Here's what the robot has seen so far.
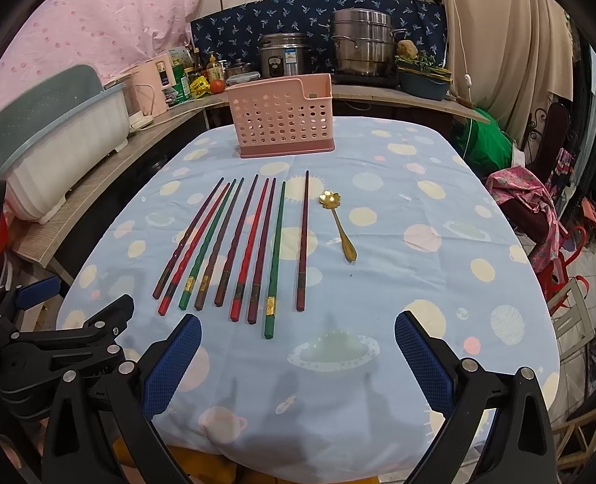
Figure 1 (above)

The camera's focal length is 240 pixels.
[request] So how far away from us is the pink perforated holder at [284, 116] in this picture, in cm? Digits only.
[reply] 38.1
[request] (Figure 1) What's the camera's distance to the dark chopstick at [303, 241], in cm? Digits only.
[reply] 27.0
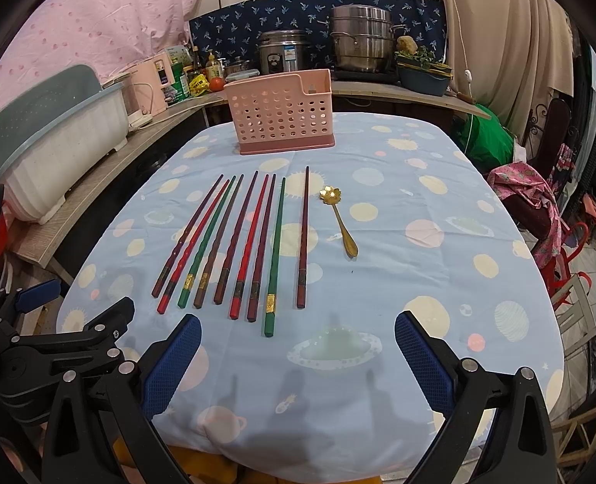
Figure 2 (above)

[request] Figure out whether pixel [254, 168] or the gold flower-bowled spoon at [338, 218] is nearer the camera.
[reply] gold flower-bowled spoon at [338, 218]
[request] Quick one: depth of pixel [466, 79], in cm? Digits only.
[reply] 67.5
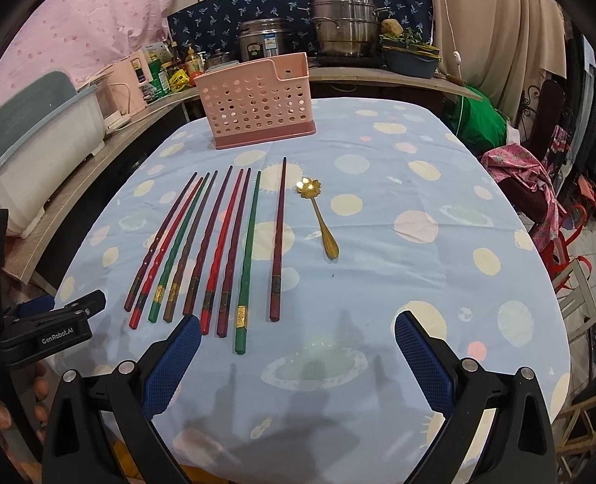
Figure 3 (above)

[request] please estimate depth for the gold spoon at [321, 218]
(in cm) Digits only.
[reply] 25.0
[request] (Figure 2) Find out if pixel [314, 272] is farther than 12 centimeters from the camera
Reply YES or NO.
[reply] YES
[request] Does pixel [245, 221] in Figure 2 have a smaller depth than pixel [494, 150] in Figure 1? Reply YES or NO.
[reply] YES
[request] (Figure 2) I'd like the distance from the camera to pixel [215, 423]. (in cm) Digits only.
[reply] 14.1
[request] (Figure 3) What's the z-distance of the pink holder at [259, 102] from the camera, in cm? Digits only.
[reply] 33.9
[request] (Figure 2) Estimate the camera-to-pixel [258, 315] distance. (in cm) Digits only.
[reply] 20.8
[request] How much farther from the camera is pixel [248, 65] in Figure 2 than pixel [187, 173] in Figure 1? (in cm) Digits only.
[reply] 56.5
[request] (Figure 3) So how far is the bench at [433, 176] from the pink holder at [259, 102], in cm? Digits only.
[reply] 28.6
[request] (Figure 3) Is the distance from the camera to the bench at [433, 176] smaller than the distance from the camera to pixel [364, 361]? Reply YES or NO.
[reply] NO
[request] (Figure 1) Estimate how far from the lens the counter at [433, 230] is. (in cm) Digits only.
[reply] 26.3
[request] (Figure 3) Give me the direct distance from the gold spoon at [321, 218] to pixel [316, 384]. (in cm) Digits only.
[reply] 16.2
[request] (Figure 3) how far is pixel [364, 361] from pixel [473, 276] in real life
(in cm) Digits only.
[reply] 13.1
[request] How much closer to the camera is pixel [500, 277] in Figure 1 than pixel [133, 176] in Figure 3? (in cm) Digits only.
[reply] 21.0
